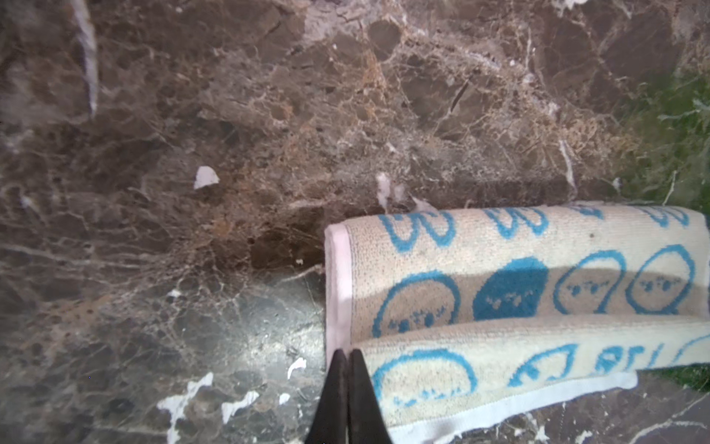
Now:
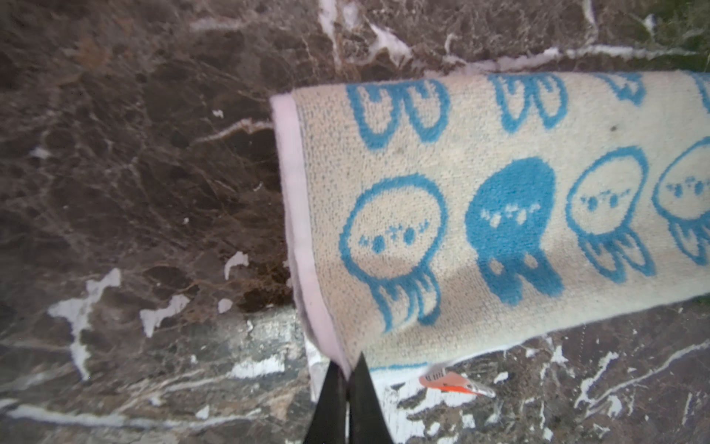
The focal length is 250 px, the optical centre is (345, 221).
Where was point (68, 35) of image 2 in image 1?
[208, 216]
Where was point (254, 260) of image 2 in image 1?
[310, 364]
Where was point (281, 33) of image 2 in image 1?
[350, 206]
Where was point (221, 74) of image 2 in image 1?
[305, 235]
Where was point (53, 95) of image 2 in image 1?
[190, 255]
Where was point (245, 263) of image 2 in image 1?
[303, 366]
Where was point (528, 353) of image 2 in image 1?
[516, 433]
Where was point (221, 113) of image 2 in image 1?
[301, 261]
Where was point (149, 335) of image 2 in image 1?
[225, 422]
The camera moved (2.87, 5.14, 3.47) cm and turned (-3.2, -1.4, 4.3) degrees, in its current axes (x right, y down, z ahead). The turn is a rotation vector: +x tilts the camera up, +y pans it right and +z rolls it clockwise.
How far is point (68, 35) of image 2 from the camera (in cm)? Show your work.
Match in image 1: (208, 216)
Lens distortion: small, but non-square pixels can throw off triangulation
Estimated depth ≈ 7.9 cm
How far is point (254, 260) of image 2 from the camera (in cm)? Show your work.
Match in image 1: (310, 364)
Lens distortion: small, but non-square pixels can throw off triangulation
Estimated depth ≈ 10.8 cm
